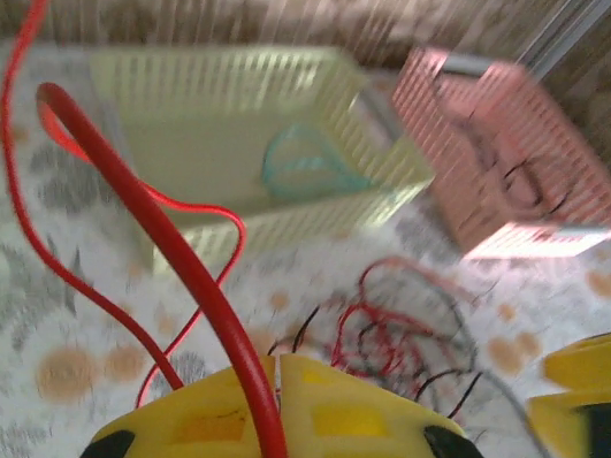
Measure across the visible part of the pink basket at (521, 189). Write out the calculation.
Real size ≈ 29.6 cm
Opposite edges: (469, 57), (557, 256)
Apparent size = sqrt((557 - 469)^2 + (256 - 57)^2) = 218 px
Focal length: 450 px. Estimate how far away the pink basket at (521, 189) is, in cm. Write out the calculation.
Depth = focal length * real size / apparent size = 450 * 29.6 / 218 = 61.1 cm
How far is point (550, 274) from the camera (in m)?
0.544
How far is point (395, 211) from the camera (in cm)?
48.5
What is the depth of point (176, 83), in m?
0.471
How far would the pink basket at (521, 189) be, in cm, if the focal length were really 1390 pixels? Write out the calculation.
Depth = focal length * real size / apparent size = 1390 * 29.6 / 218 = 188.7 cm
